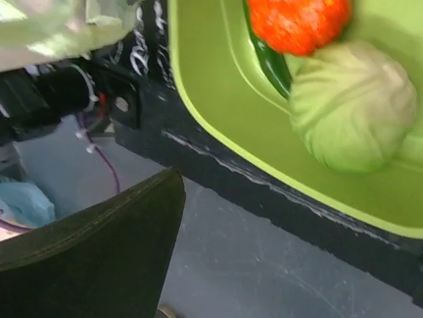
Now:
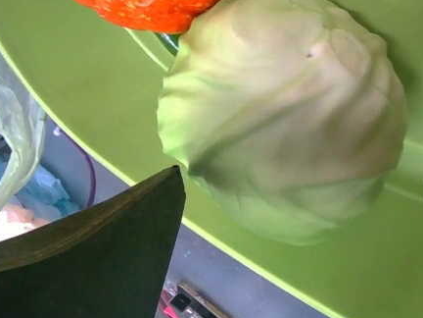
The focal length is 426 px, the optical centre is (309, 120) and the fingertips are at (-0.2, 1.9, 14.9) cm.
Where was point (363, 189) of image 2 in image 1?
[399, 135]
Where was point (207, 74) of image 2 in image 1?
[333, 71]
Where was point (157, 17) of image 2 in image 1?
[303, 46]
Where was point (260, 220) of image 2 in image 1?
[348, 146]
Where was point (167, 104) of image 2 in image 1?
[310, 87]
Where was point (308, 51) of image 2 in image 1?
[382, 66]
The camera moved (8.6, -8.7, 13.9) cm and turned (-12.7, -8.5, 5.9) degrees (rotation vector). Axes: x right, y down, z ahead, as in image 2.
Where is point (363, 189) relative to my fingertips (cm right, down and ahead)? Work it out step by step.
In image 1: (399, 135)
Lens distortion: small
With the camera's turn undone = (399, 135) rotated by (12.7, 8.5, -5.9) degrees = (466, 25)
Shift in y = 25 − 189 = -164 px
Pixels from centre = 25 − 120 = -95 px
Depth = (focal length × move down − pixels from centre × move ahead) / shift = (426 × (-8.7) − (-95) × 13.9) / (-164) = (-3706.2 − (-1320.5)) / (-164) = -2385.7 / (-164) = 14.5 cm
Right of the camera = (x − centre x) × depth / focal length = (363 − 309) × 14.5 / 426 = 1.8 cm
Down from the camera = (y − centre y) × depth / focal length = (189 − 120) × 14.5 / 426 = 2.3 cm
Offset = (right, down, depth) − fingertips = (1.8, 2.3, 14.5) − (-0.2, 1.9, 14.9) = (2.0, 0.4, -0.4) cm
If I closed now, would that point be between the fingertips? maybe
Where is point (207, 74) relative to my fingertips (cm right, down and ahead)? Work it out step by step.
In image 1: (333, 71)
Lens distortion: small
With the camera's turn undone = (333, 71) rotated by (12.7, 8.5, -5.9) degrees = (390, -37)
Shift in x = 390 − 207 = 183 px
Pixels from centre = 390 − 309 = 81 px
Depth = (focal length × move right − pixels from centre × move ahead) / shift = (426 × 8.6 − 81 × 13.9) / 183 = (3663.6 − 1125.9) / 183 = 2537.7 / 183 = 13.9 cm
Right of the camera = (x − centre x) × depth / focal length = (207 − 309) × 13.9 / 426 = -3.3 cm
Down from the camera = (y − centre y) × depth / focal length = (74 − 120) × 13.9 / 426 = -1.5 cm
Offset = (right, down, depth) − fingertips = (-3.3, -1.5, 13.9) − (-0.2, 1.9, 14.9) = (-3.1, -3.4, -1.0) cm
If I closed now, would that point be between the fingertips? no
